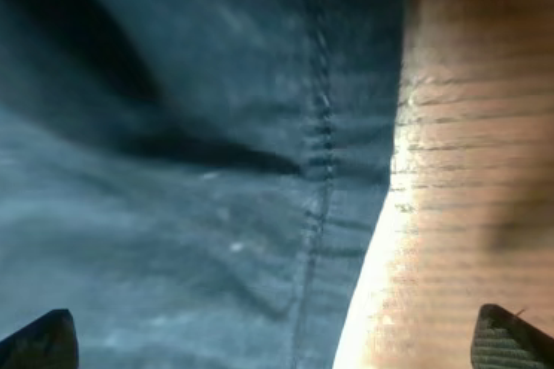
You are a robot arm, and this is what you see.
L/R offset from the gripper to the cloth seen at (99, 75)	left by 3.7 centimeters
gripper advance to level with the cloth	3.0 centimeters
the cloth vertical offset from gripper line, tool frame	up by 4.7 centimeters
